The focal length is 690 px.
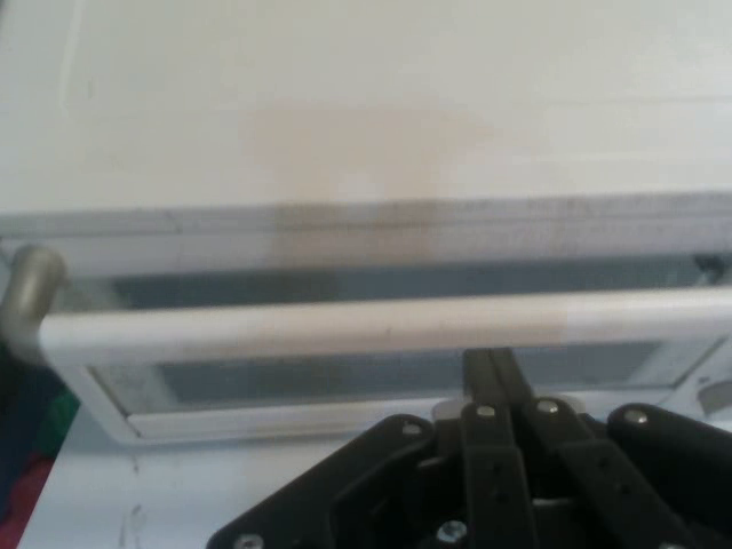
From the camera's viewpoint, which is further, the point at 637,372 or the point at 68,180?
the point at 637,372

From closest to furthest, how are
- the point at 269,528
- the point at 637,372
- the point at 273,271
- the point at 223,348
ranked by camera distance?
the point at 269,528
the point at 223,348
the point at 273,271
the point at 637,372

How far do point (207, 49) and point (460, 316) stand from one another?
184 millimetres

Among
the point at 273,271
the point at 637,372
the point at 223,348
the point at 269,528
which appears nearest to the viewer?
the point at 269,528

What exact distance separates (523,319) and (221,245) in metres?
0.139

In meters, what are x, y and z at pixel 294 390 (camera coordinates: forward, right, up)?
(0.519, -0.054, -0.088)

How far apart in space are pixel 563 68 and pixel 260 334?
199 millimetres

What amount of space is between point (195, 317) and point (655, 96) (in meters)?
0.239

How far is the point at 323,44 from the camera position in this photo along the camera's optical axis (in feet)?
1.149

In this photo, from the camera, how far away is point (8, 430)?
2.405 feet

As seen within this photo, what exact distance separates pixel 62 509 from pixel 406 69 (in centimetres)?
42.1

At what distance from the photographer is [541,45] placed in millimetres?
353

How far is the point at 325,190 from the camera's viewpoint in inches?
11.92

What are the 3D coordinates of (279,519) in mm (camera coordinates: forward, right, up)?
(105, -13, -37)

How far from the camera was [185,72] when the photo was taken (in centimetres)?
33.8

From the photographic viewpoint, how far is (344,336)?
290 millimetres

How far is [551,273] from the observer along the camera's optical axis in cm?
35.2

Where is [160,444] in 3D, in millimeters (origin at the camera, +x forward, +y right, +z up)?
(558, -165, -137)

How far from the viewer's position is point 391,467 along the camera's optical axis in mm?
122

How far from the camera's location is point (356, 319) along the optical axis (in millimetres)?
289

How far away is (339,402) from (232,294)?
20.6 centimetres

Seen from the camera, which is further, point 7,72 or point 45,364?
point 7,72

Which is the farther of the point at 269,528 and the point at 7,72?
the point at 7,72
